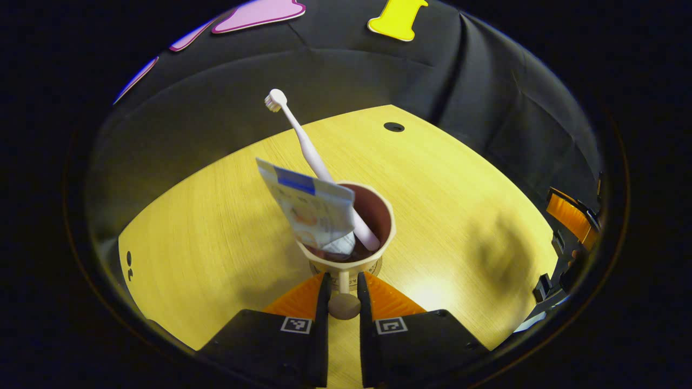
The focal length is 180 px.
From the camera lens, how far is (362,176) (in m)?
0.28

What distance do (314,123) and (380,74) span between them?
225 millimetres

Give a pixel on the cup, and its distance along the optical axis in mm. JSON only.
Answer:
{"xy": [375, 209], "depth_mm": 155}

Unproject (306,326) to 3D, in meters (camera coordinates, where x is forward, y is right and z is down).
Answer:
(0.056, -0.017, 0.065)

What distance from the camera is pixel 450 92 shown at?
1.454 feet

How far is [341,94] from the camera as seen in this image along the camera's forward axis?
33.2cm

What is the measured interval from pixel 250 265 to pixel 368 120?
42.9 centimetres

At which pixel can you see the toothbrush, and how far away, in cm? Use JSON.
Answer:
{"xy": [313, 156], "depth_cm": 13.4}

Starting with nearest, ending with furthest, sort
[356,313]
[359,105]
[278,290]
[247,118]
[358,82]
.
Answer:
[356,313] < [278,290] < [247,118] < [358,82] < [359,105]

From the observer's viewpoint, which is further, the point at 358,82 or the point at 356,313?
the point at 358,82

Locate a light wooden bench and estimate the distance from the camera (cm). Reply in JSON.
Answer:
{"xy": [227, 216], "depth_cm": 23.0}

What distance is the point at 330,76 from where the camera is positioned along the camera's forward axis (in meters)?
0.28

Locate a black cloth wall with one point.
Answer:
(487,108)

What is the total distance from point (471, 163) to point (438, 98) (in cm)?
37.1

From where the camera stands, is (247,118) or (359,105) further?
(359,105)

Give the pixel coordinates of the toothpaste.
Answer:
[311,207]

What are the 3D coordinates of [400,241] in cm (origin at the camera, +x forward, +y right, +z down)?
(21.4, 7.4, 6.3)

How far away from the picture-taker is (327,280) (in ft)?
0.40

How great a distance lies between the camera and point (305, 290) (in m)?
0.10

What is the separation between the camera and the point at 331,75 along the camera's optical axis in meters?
0.27

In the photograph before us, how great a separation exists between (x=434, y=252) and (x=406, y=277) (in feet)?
0.19

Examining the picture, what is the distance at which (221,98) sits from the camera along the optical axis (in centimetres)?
19.4
